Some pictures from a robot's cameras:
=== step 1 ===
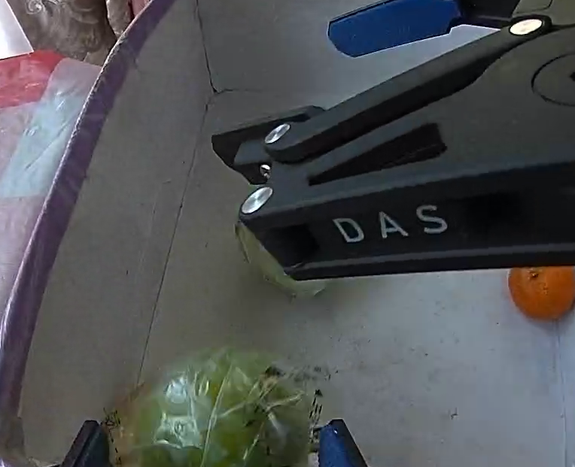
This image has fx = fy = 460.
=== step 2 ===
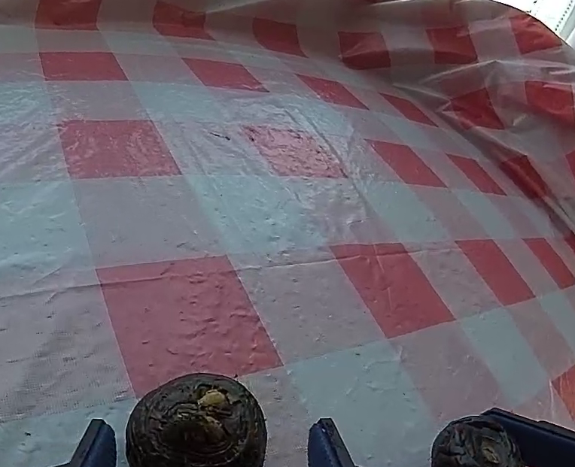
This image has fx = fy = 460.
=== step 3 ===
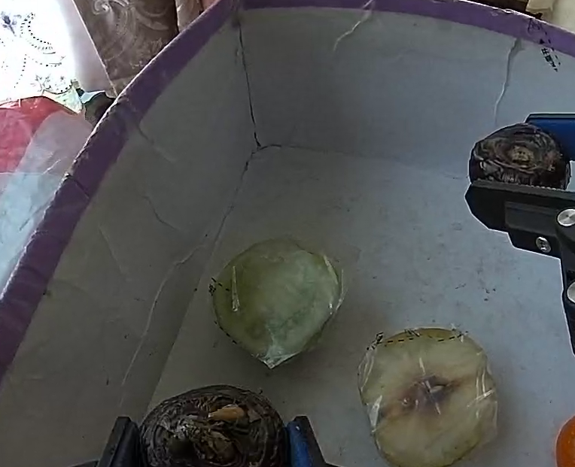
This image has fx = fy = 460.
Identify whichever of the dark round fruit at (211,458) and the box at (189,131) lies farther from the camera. The box sits farther back.
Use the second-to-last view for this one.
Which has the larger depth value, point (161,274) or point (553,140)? Looks like point (553,140).
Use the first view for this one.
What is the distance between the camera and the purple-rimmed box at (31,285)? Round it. 0.13 m.
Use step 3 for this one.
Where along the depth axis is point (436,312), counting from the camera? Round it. Looks like 0.23 m.
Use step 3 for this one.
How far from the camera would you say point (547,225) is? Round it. Depth: 0.12 m.
